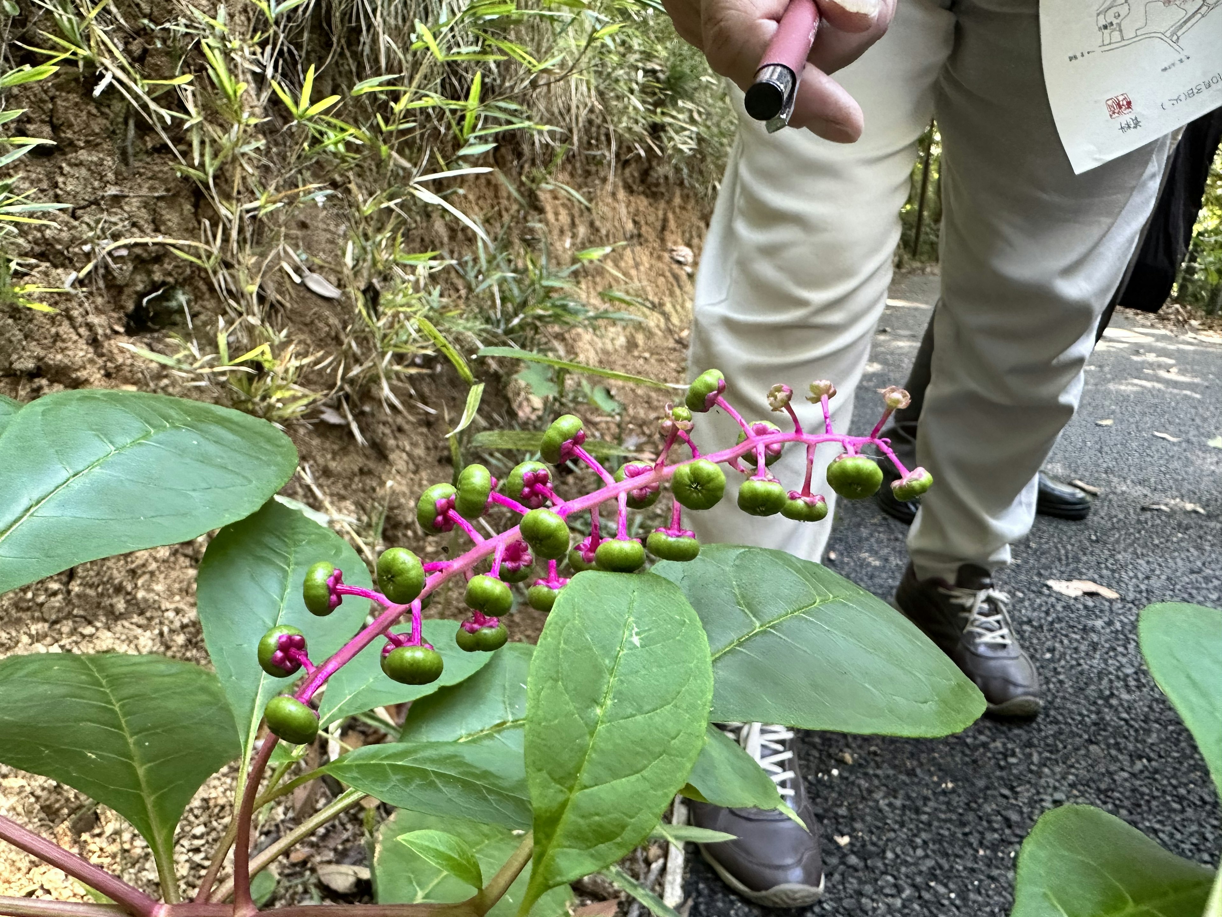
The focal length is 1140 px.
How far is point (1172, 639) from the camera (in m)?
0.21
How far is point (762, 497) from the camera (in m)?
0.21
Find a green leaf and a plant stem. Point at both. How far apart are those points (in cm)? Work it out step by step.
Green leaf: pixel (817, 649), depth ≈ 22.4 cm
Plant stem: pixel (295, 838), depth ≈ 25.5 cm
Gap in the image plane ≈ 12.0 cm
Depth gap = 25.5 - 22.4 = 3.1 cm
Distance = √(gap in the image plane² + depth gap²) = √(12.0² + 3.1²) = 12.4 cm
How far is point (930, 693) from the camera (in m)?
0.21
